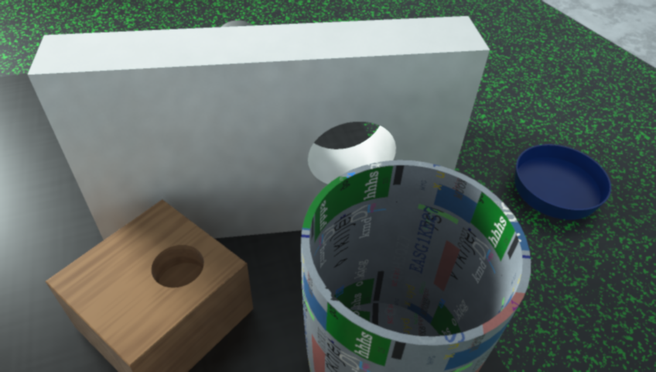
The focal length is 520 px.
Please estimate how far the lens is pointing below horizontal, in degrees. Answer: 47 degrees
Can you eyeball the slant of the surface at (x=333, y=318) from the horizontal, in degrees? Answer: 90 degrees
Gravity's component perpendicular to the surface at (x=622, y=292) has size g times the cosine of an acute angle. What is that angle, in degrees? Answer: 0 degrees
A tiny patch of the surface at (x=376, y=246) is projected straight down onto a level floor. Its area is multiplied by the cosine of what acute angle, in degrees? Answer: 88 degrees
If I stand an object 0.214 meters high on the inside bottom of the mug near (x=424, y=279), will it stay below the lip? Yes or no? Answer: no
